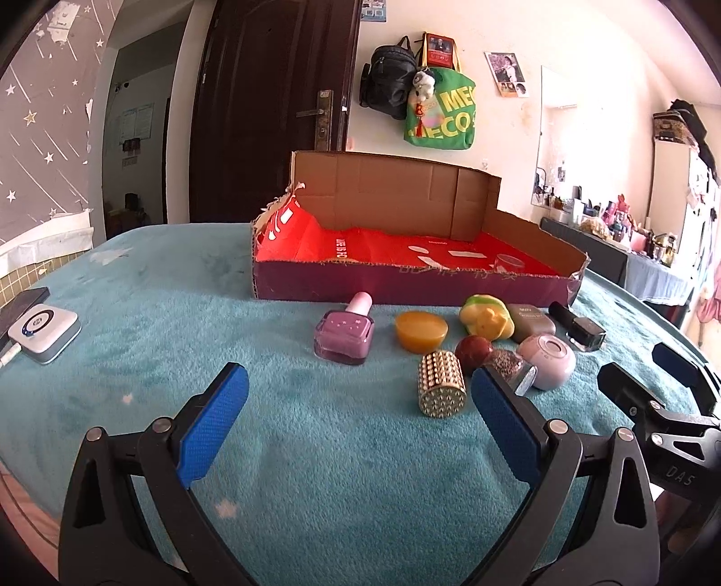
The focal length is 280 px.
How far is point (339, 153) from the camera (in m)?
0.414
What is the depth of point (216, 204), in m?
1.146
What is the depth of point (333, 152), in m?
0.412
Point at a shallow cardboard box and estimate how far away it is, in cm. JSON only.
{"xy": [386, 194], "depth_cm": 45.0}
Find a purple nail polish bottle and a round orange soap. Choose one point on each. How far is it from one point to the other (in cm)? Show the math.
Purple nail polish bottle: pixel (344, 334), depth ≈ 16.8 cm
Round orange soap: pixel (422, 332), depth ≈ 18.2 cm
Difference in the image plane ≈ 5.1 cm
Depth difference = 18.2 − 16.8 = 1.4 cm
Total distance = √(difference in the image plane² + depth difference²) = √(5.1² + 1.4²) = 5.3 cm
